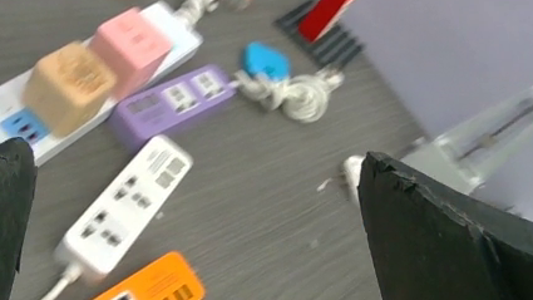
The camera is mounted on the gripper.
left or right: which way should the pink cube socket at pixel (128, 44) move to be centred horizontally in the shot?
=> Right.
With the white power strip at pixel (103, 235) as the fixed target, is the pink cube socket moved down or up in the image?
=> Down.
Robot gripper fingers open to 70 millimetres: is the white power strip narrow enough to fit between them?
=> Yep.
Keeping the camera still, which direction would the white power strip have to move to be centred left-to-right in the image? Answer left or right.
=> Right.
